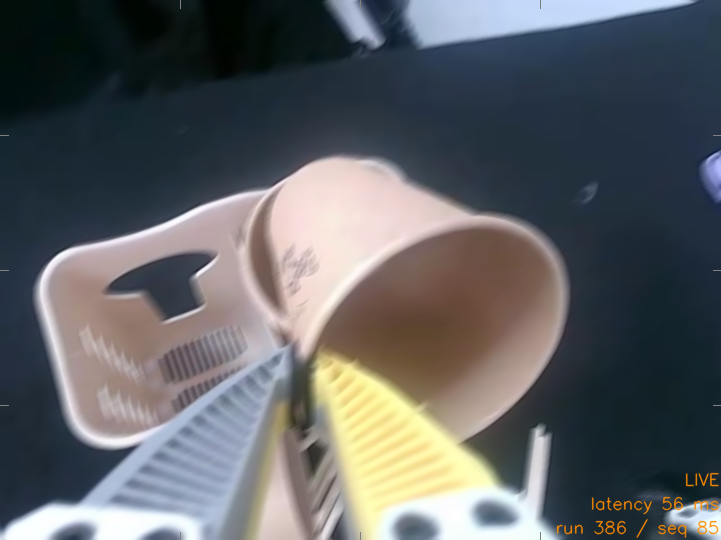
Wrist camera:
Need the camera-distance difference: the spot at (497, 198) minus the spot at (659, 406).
It's 5.9 cm deeper.

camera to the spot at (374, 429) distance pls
It's about 9.6 cm away.

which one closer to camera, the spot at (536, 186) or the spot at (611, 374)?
The nearer one is the spot at (611, 374).

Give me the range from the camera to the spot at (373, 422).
I'd estimate 9.8 cm.

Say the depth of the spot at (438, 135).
Depth: 46.1 cm.

